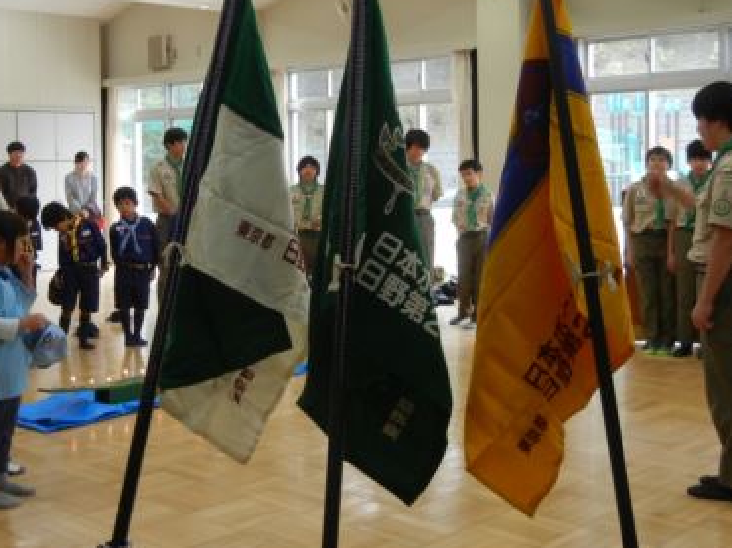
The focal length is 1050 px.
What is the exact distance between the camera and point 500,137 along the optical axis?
1076 centimetres

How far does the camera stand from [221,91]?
211 cm

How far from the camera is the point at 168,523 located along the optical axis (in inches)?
159

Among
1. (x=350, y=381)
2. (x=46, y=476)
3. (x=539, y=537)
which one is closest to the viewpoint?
(x=350, y=381)

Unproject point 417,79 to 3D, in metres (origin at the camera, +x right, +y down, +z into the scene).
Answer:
(0.59, -2.24, 12.05)

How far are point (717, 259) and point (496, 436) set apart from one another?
6.42 feet

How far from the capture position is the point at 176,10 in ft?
46.3

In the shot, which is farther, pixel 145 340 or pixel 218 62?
pixel 145 340

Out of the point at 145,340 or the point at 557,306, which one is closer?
the point at 557,306

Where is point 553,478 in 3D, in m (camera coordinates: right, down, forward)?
(0.38, 0.41, 2.19)

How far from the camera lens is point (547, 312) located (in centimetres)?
220

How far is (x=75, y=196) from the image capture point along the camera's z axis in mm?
9969

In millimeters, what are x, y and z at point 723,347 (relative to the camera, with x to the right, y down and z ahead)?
(1339, 274, 4054)

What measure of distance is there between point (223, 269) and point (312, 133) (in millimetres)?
11467

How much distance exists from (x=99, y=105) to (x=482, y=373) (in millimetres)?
13911

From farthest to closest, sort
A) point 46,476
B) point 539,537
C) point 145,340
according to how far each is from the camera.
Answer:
1. point 145,340
2. point 46,476
3. point 539,537

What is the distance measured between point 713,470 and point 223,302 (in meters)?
3.25

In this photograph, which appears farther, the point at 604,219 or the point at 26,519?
the point at 26,519

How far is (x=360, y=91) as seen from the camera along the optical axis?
192cm

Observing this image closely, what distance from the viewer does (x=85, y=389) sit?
19.9 ft

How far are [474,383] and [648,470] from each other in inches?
108

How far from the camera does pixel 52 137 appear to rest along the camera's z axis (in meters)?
14.5

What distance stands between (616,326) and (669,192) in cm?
284
